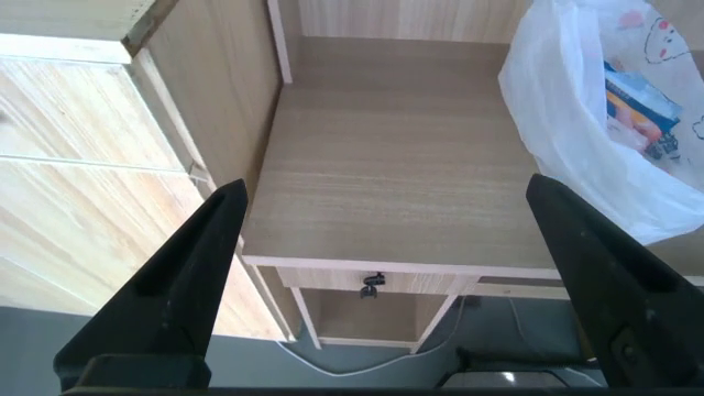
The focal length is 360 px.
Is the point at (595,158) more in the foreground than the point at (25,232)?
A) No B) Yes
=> B
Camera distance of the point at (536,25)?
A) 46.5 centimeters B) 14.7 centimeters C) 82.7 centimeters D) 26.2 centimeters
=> A
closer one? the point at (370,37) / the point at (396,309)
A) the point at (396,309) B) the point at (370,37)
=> B
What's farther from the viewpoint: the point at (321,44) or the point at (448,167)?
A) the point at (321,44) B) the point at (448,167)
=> A
